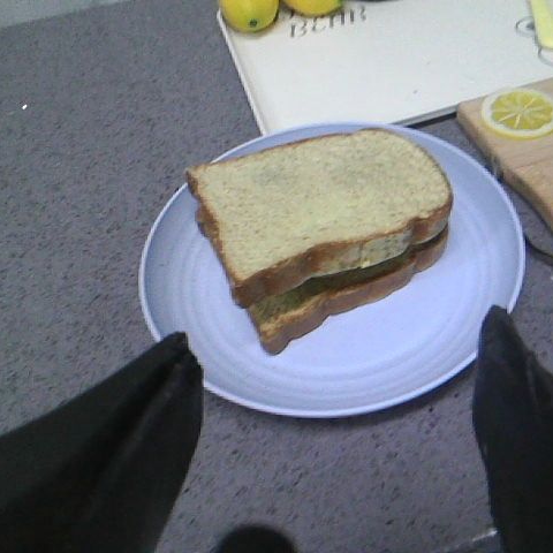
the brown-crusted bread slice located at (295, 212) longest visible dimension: 14.1 centimetres
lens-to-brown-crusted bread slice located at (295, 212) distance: 30.9 centimetres
